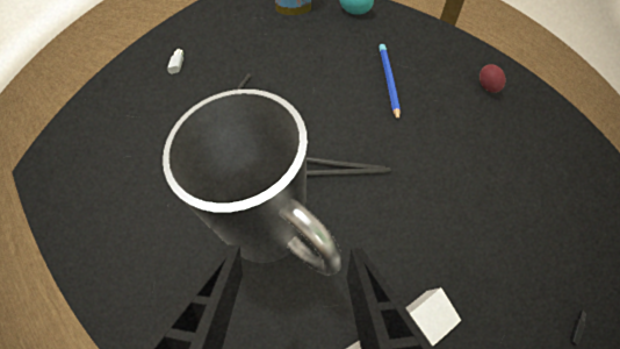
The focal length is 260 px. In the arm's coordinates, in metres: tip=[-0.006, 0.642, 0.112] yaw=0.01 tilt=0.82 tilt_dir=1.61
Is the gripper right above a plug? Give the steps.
Plug: pixel (175, 62)
Spot straight below the gripper: (298, 287)
Gap right in the image ~ -0.169 m
Gap up in the image ~ 0.263 m
Image right, in the arm's axes = (cos(yaw), sin(yaw)) = (cos(0.01), sin(0.01)) = (1.000, 0.010)
Image up, in the arm's axes = (-sin(yaw), cos(yaw)) = (-0.010, 1.000)
Move = gap right * image right + gap up * image up = -0.169 * (1.000, 0.010) + 0.263 * (-0.010, 1.000) = (-0.172, 0.261) m
Target = tip + move = (-0.006, 0.642) + (-0.172, 0.261) = (-0.178, 0.903) m
Distance to move = sqrt((-0.172)**2 + 0.261**2) = 0.313 m
Lined up (within 0.02 m)? 0.313 >= 0.02, so no
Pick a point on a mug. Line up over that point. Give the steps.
Mug: pixel (244, 165)
Spot straight below the gripper: (298, 287)
Gap right in the image ~ -0.040 m
Gap up in the image ~ 0.079 m
Image right, in the arm's axes = (cos(yaw), sin(yaw)) = (cos(0.01), sin(0.01)) = (1.000, 0.010)
Image up, in the arm's axes = (-sin(yaw), cos(yaw)) = (-0.010, 1.000)
Move = gap right * image right + gap up * image up = -0.040 * (1.000, 0.010) + 0.079 * (-0.010, 1.000) = (-0.041, 0.079) m
Target = tip + move = (-0.006, 0.642) + (-0.041, 0.079) = (-0.047, 0.721) m
Distance to move = sqrt((-0.041)**2 + 0.079**2) = 0.089 m
Lined up to begin with (within 0.02 m)? 0.089 >= 0.02, so no
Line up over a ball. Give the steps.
Ball: pixel (492, 78)
Spot straight below the gripper: (298, 287)
Gap right in the image ~ 0.253 m
Gap up in the image ~ 0.231 m
Image right, in the arm's axes = (cos(yaw), sin(yaw)) = (cos(0.01), sin(0.01)) = (1.000, 0.010)
Image up, in the arm's axes = (-sin(yaw), cos(yaw)) = (-0.010, 1.000)
Move = gap right * image right + gap up * image up = 0.253 * (1.000, 0.010) + 0.231 * (-0.010, 1.000) = (0.251, 0.234) m
Target = tip + move = (-0.006, 0.642) + (0.251, 0.234) = (0.245, 0.876) m
Distance to move = sqrt(0.251**2 + 0.234**2) = 0.343 m
Lined up to begin with (within 0.02 m)? 0.343 >= 0.02, so no
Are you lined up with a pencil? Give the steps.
Pencil: pixel (390, 82)
Spot straight below the gripper: (298, 287)
Gap right in the image ~ 0.103 m
Gap up in the image ~ 0.216 m
Image right, in the arm's axes = (cos(yaw), sin(yaw)) = (cos(0.01), sin(0.01)) = (1.000, 0.010)
Image up, in the arm's axes = (-sin(yaw), cos(yaw)) = (-0.010, 1.000)
Move = gap right * image right + gap up * image up = 0.103 * (1.000, 0.010) + 0.216 * (-0.010, 1.000) = (0.101, 0.217) m
Target = tip + move = (-0.006, 0.642) + (0.101, 0.217) = (0.095, 0.859) m
Distance to move = sqrt(0.101**2 + 0.217**2) = 0.239 m
Lined up (within 0.02 m)? 0.239 >= 0.02, so no
